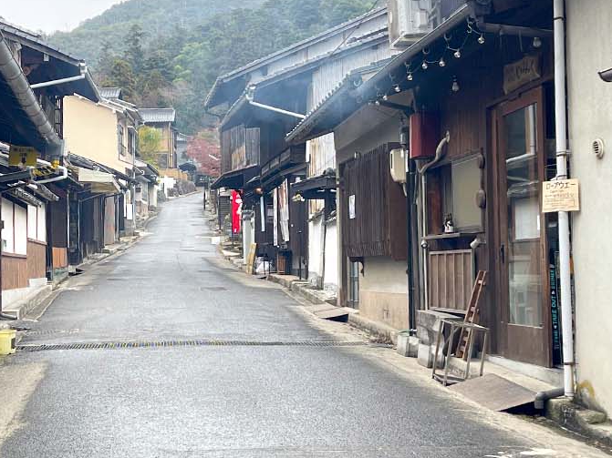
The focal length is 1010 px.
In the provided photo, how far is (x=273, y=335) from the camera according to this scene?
17889mm

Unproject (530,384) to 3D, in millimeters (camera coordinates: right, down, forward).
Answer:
(2532, 1789, 12151)

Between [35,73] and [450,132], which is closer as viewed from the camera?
[450,132]

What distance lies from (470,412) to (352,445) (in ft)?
7.76

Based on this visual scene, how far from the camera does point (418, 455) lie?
8899 mm

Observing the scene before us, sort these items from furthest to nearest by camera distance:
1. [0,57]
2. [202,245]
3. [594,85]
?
[202,245]
[594,85]
[0,57]

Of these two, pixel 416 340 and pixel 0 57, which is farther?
pixel 416 340

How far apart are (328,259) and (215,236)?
115 ft

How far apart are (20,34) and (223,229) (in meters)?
39.0

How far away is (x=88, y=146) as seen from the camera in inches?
1844

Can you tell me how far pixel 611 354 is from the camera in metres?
10.1

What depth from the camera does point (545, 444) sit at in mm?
9557

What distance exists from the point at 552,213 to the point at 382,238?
7.37 m

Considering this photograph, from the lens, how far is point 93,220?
46.0 m

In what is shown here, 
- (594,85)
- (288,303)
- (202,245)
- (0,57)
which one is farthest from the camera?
(202,245)

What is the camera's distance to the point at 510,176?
13191 millimetres

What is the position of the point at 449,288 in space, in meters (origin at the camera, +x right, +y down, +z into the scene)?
(2.07, 0.87, 15.45)

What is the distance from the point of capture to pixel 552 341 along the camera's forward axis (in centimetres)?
1202

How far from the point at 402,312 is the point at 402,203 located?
1968 mm

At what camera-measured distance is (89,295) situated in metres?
26.9

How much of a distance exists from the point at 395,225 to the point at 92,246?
2966cm

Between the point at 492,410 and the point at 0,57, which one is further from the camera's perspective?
the point at 492,410

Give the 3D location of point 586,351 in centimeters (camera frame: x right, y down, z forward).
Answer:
(275, 123, 1064)
